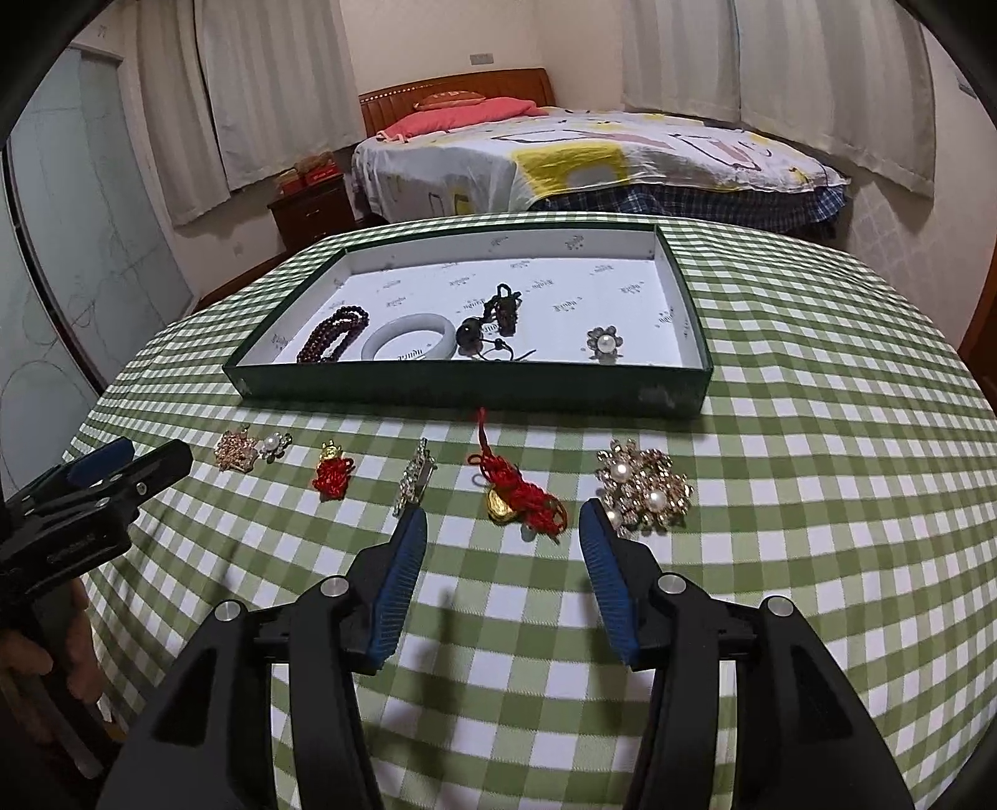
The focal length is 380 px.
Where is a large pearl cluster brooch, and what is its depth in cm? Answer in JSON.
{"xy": [645, 493], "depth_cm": 15.1}
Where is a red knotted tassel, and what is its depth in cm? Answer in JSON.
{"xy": [541, 510], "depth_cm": 15.8}
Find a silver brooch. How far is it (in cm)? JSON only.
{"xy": [413, 482], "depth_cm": 17.9}
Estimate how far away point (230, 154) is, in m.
1.405
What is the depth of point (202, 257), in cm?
179.2
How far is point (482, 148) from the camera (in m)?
0.581
